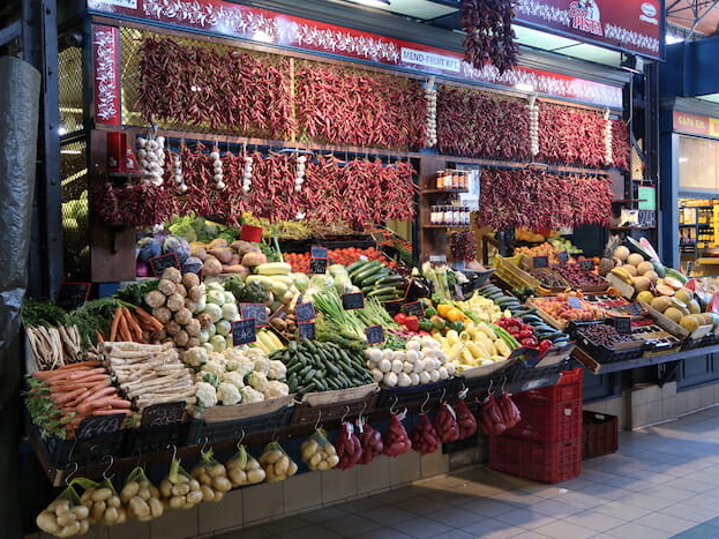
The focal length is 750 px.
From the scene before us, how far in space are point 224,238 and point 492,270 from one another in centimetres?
274

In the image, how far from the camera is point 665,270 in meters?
9.06

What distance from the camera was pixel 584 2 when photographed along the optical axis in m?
8.33

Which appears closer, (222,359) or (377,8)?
(222,359)

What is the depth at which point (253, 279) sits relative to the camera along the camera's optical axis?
5.84 metres

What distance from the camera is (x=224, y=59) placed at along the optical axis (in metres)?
6.10

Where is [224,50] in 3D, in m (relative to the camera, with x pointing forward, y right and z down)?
(6.22, -1.12, -1.82)

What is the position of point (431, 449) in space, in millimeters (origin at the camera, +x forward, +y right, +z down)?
(5504, 524, 1320)

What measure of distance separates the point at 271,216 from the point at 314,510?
2481 millimetres

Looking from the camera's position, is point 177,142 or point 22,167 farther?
point 177,142

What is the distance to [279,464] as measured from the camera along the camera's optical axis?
4.55m

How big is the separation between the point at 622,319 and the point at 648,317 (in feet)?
2.98

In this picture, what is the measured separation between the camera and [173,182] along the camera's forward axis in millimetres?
5817

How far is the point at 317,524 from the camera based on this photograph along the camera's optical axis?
590 cm

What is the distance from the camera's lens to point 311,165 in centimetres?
668

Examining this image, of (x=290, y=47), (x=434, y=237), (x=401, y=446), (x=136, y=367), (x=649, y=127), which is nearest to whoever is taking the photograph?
(x=136, y=367)

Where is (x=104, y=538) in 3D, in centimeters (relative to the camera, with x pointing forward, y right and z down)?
(510, -173, 183)

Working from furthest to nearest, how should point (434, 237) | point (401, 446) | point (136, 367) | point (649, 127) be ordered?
1. point (649, 127)
2. point (434, 237)
3. point (401, 446)
4. point (136, 367)

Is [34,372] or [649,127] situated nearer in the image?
[34,372]

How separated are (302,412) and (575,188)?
570 cm

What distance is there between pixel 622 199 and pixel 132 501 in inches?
303

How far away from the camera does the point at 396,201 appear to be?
7351 millimetres

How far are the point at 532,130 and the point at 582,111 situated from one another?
1125mm
